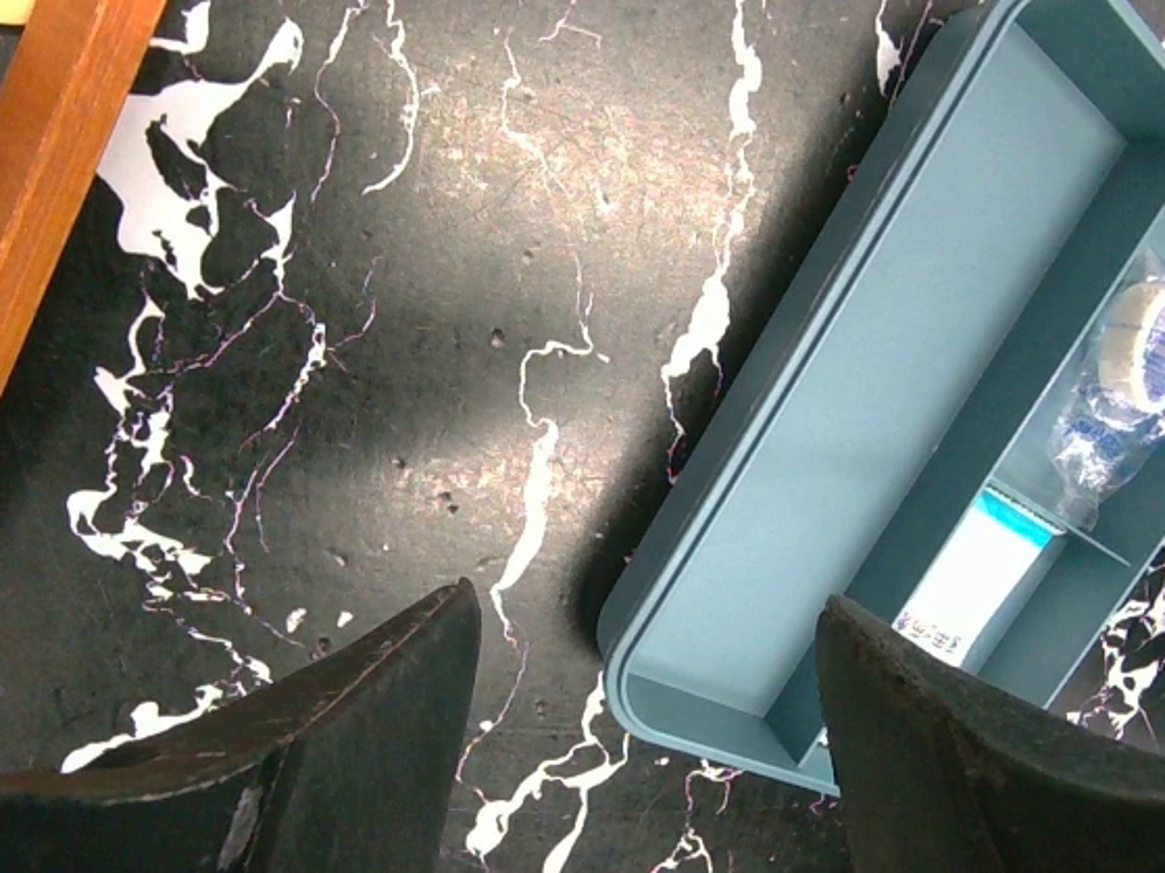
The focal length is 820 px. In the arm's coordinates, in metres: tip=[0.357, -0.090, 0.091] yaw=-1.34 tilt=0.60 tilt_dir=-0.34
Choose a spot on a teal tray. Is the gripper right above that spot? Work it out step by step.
Teal tray: at (1045, 151)
Going straight down, the gripper lands at: (548, 480)
Offset right in the picture ≈ 0.141 m
Offset up in the picture ≈ 0.082 m
Picture right, in the arm's axes = (cos(yaw), sin(yaw)) = (cos(-1.34), sin(-1.34)) = (0.229, -0.973)
Picture up, in the arm's axes = (-sin(yaw), cos(yaw)) = (0.973, 0.229)
Move = offset right * picture right + offset up * picture up = 0.141 * (0.229, -0.973) + 0.082 * (0.973, 0.229) = (0.112, -0.118) m
New position = tip + move = (0.357, -0.090) + (0.112, -0.118) = (0.469, -0.208) m
Length of the move = sqrt(0.112^2 + (-0.118)^2) = 0.163 m
Lined up (within 0.02 m)? 0.163 >= 0.02, so no
